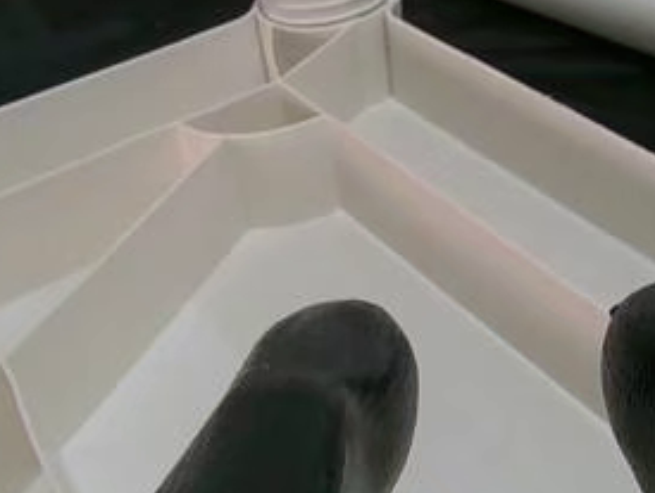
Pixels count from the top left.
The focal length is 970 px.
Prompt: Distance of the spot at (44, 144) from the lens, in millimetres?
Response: The range from the camera to the spot at (44, 144) is 312 millimetres.

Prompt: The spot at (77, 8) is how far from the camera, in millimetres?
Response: Seen from the camera, the spot at (77, 8) lies at a depth of 470 millimetres.

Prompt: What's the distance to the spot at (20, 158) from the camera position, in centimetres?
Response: The distance from the camera to the spot at (20, 158) is 31.0 centimetres.

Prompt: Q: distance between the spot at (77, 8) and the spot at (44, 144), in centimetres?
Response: Measured point to point, the spot at (77, 8) and the spot at (44, 144) are 17.8 centimetres apart.

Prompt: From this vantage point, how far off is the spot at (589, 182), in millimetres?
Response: The distance from the camera to the spot at (589, 182) is 261 millimetres.

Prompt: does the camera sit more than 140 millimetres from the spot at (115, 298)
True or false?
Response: true

